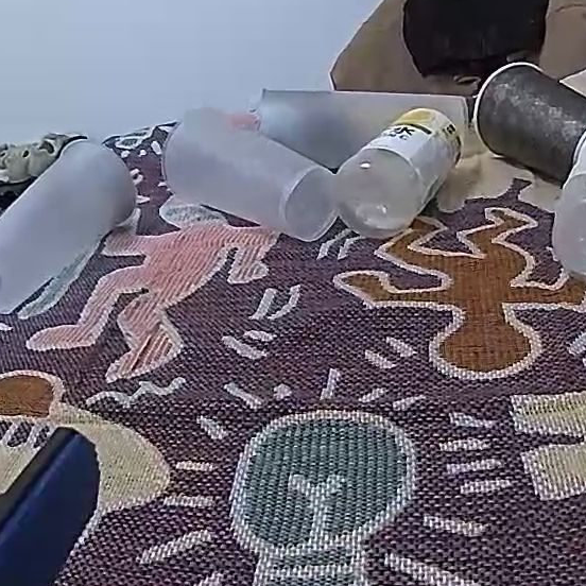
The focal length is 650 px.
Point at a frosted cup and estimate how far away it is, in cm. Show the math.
Position in the image: (238, 171)
Edge pixels: (238, 216), (265, 136)
Apparent size = sqrt((265 - 238)^2 + (216 - 136)^2) = 84 px
Real size: about 6.6 cm
Distance = focal length * real size / apparent size = 650 * 6.6 / 84 = 51.1 cm
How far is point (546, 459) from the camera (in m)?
0.25
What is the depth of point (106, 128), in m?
2.05
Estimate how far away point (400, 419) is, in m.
0.29
